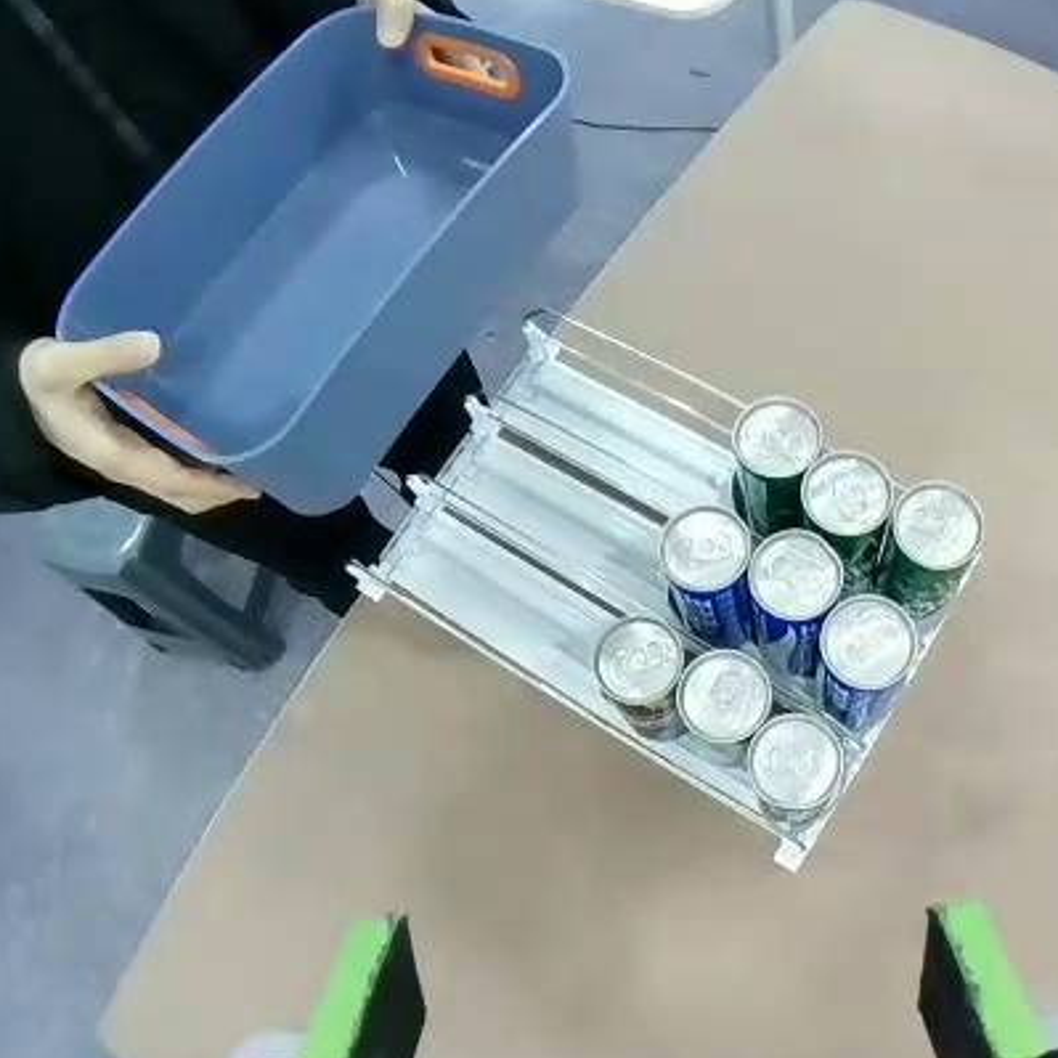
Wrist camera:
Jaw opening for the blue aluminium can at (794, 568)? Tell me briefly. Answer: Measured across, the blue aluminium can at (794, 568) comes to 0.043 m.
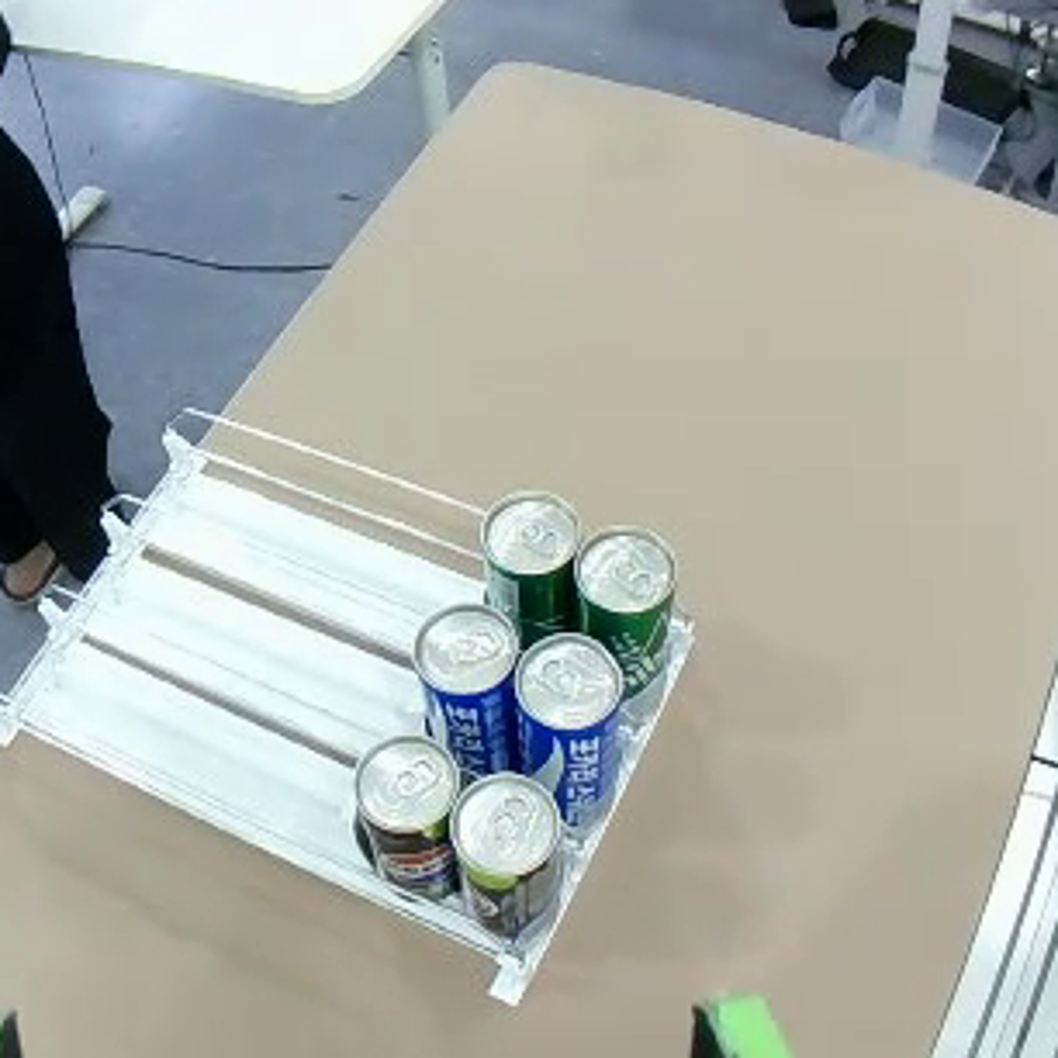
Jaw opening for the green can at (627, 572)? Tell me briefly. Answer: Measured across, the green can at (627, 572) comes to 0.044 m.
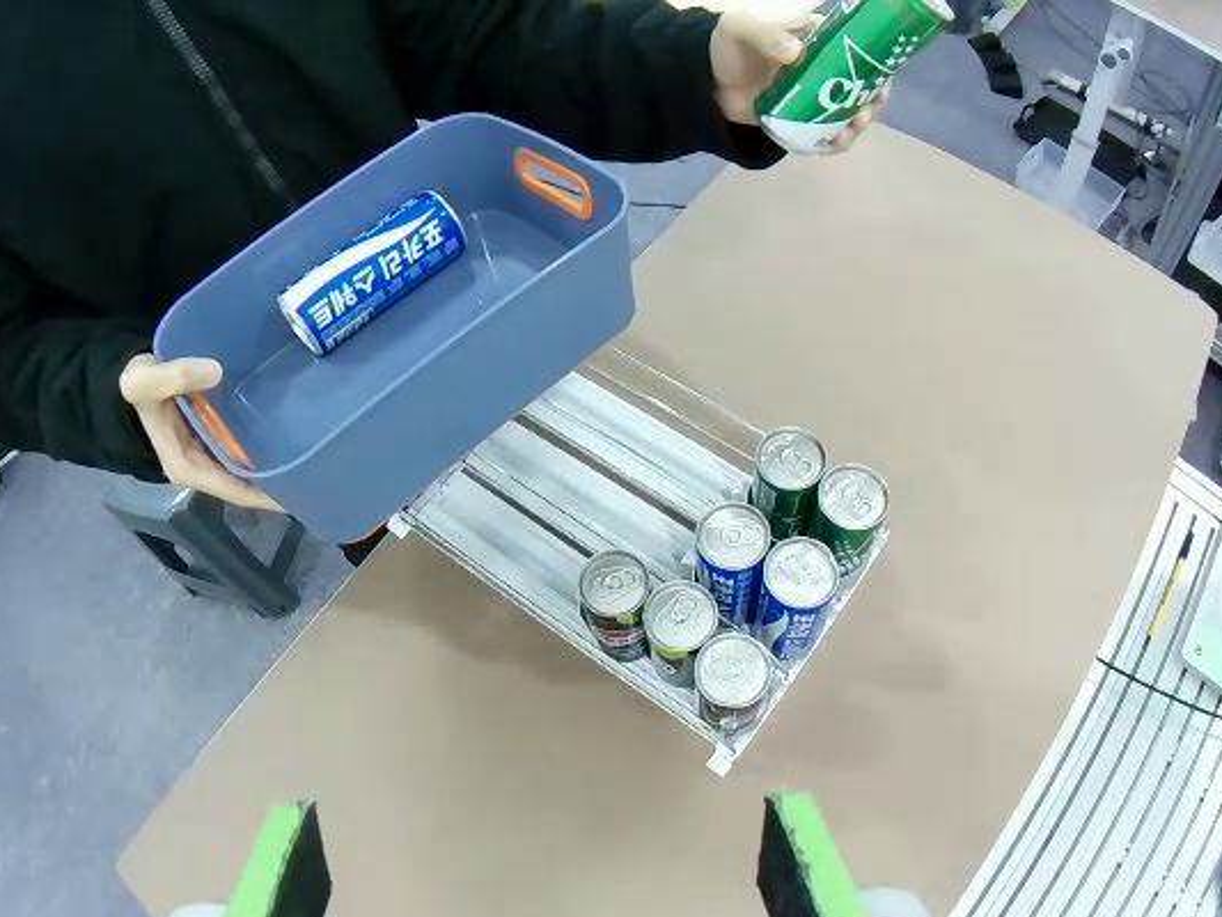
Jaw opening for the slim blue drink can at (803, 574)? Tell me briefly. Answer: Measured across, the slim blue drink can at (803, 574) comes to 0.045 m.
